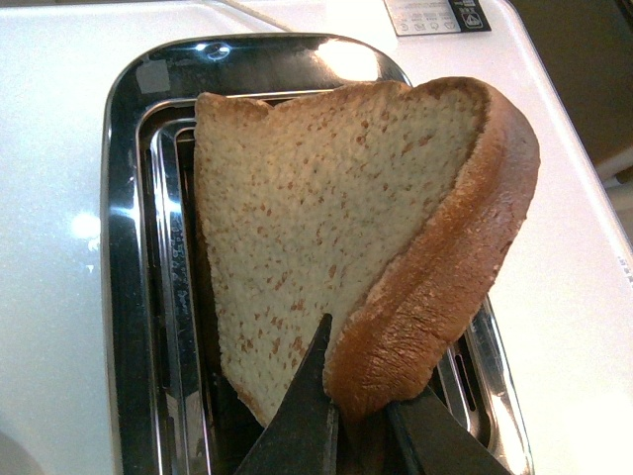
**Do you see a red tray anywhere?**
no

